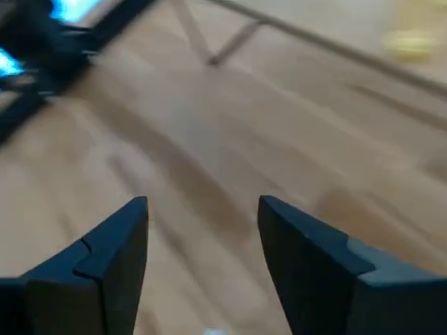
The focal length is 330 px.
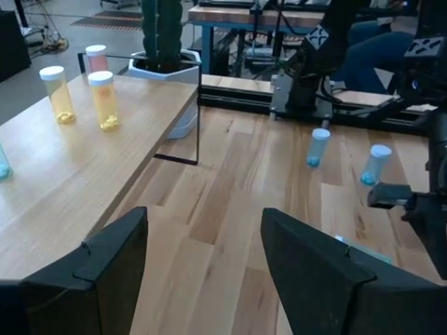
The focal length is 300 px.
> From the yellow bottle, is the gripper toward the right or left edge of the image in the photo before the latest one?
left
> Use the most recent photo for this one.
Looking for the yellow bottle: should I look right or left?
left
